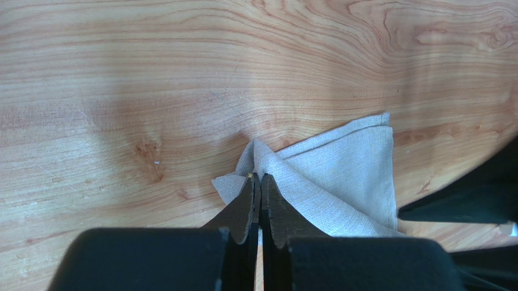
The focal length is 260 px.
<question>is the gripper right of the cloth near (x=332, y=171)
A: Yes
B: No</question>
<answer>B</answer>
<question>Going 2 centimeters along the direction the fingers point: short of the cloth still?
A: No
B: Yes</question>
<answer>B</answer>
